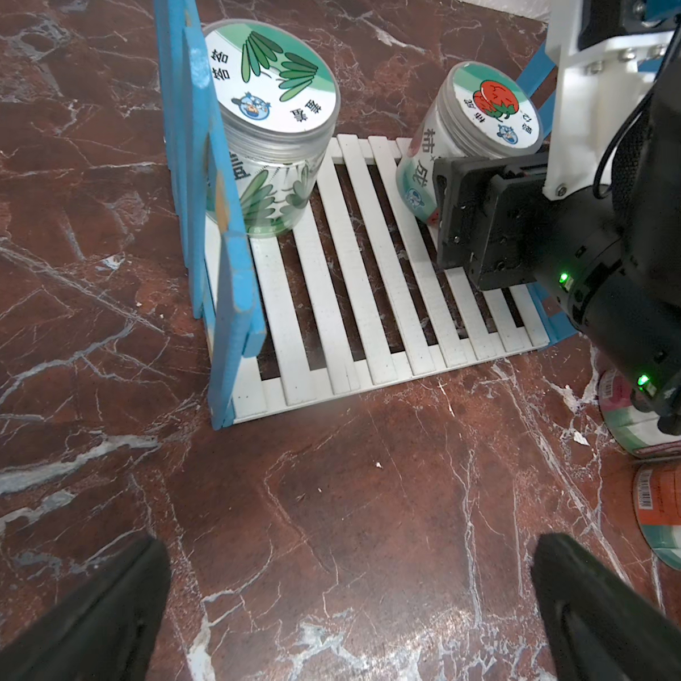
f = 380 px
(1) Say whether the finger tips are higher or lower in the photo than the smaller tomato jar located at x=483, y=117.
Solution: In the photo, the finger tips appear lower than the smaller tomato jar located at x=483, y=117.
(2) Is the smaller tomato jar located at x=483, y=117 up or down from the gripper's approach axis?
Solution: You'd move up.
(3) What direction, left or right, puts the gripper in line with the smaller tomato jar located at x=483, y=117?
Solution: I'd say right.
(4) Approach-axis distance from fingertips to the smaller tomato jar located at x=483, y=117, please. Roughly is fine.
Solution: 0.24 m in the pointing direction.
